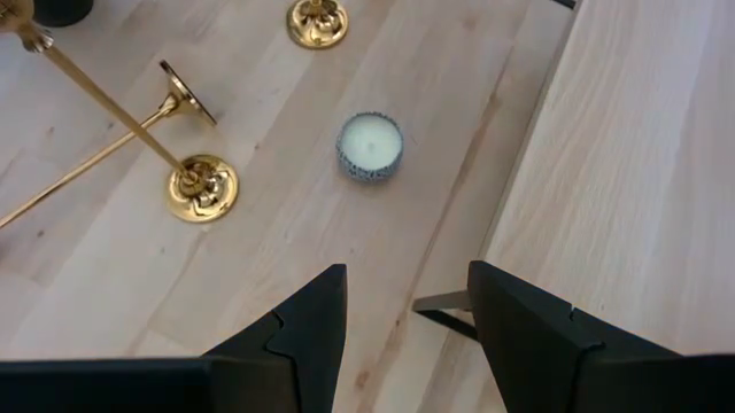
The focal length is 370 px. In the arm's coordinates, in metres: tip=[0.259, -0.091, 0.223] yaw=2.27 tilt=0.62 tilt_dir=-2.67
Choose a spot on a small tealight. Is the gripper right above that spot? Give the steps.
Small tealight: pixel (371, 138)
Spot straight below the gripper: (340, 295)
Gap right in the picture ≈ 0.023 m
Gap up in the picture ≈ 0.140 m
Picture right, in the arm's axes = (cos(yaw), sin(yaw)) = (cos(2.27), sin(2.27)) = (-0.644, 0.765)
Picture up, in the arm's axes = (-sin(yaw), cos(yaw)) = (-0.765, -0.644)
Move = gap right · picture right + gap up · picture up = 0.023 · (-0.644, 0.765) + 0.140 · (-0.765, -0.644) = (-0.122, -0.073) m
New position = tip + move = (0.259, -0.091) + (-0.122, -0.073) = (0.137, -0.164) m
Distance to move = √((-0.122)² + (-0.073)²) = 0.142 m
Lined up (within 0.02 m)? 0.142 ≥ 0.02, so no
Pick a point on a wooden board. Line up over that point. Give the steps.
Wooden board: pixel (129, 282)
Spot straight below the gripper: (340, 295)
Gap right in the picture ≈ -0.183 m
Gap up in the picture ≈ 0.009 m
Picture right, in the arm's axes = (cos(yaw), sin(yaw)) = (cos(2.27), sin(2.27)) = (-0.644, 0.765)
Picture up, in the arm's axes = (-sin(yaw), cos(yaw)) = (-0.765, -0.644)
Move = gap right · picture right + gap up · picture up = -0.183 · (-0.644, 0.765) + 0.009 · (-0.765, -0.644) = (0.111, -0.146) m
New position = tip + move = (0.259, -0.091) + (0.111, -0.146) = (0.370, -0.237) m
Distance to move = √(0.111² + (-0.146)²) = 0.183 m
Lined up before the move (within 0.02 m)? 0.183 ≥ 0.02, so no
